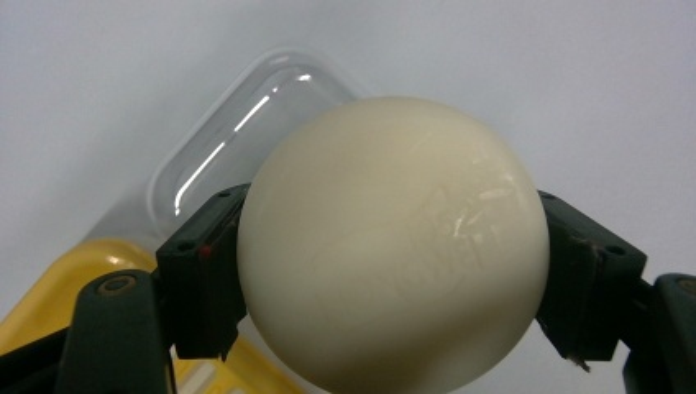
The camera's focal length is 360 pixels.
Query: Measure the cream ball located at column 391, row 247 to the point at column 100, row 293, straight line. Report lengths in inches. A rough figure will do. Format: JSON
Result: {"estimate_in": 2}
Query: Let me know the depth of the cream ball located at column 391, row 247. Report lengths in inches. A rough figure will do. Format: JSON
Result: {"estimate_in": 3}
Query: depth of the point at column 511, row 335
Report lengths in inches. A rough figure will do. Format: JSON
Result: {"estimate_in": 3}
